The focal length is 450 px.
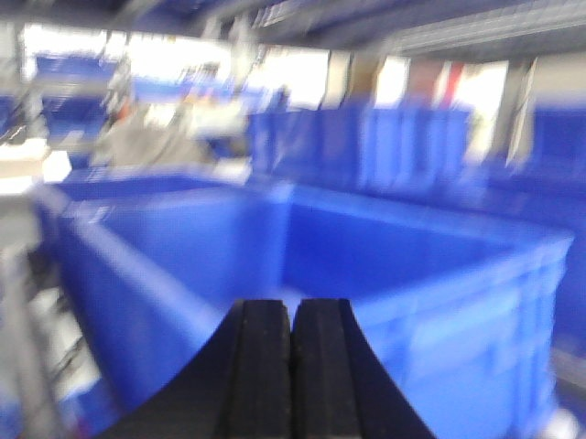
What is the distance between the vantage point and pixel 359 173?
2.694ft

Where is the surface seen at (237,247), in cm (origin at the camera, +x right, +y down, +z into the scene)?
(-6.4, 7.1, 64.9)

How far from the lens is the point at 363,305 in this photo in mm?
278

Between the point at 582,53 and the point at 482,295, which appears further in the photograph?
the point at 582,53

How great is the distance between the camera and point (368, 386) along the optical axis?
8.1 centimetres

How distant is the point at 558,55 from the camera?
4.067ft

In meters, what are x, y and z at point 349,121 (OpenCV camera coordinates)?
(0.121, -0.140, 0.822)

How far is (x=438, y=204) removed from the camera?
68.6 cm

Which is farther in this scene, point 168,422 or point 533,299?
point 533,299

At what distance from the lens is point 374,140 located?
32.30 inches

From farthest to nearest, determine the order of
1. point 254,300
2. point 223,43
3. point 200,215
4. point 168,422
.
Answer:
point 223,43, point 200,215, point 254,300, point 168,422

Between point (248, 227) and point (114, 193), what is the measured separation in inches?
18.68

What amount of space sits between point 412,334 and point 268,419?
26.7 centimetres

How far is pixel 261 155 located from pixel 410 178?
346 mm

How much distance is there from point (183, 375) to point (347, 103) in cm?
82.3

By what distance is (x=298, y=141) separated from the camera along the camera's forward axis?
937 mm

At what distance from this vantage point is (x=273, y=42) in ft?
3.506

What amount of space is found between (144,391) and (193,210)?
243mm

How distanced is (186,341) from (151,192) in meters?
0.796

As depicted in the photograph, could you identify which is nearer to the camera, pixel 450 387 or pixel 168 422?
pixel 168 422

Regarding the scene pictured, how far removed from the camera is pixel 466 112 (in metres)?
0.946

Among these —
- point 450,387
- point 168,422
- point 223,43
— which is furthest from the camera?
point 223,43

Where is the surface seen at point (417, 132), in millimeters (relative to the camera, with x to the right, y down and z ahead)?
(261, -128, 874)
